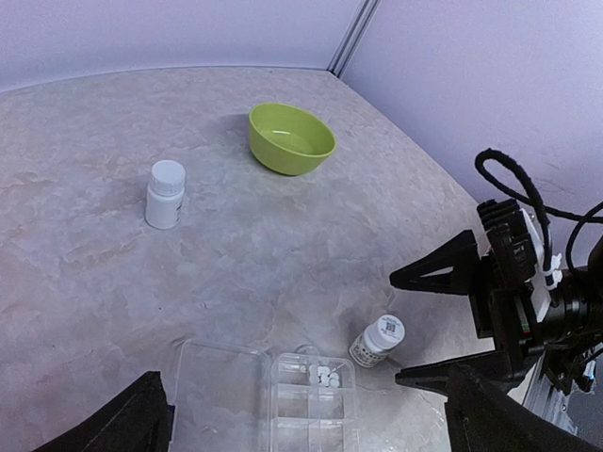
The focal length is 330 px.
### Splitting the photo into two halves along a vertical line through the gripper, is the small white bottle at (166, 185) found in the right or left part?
left

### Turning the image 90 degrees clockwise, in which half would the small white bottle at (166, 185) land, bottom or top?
top

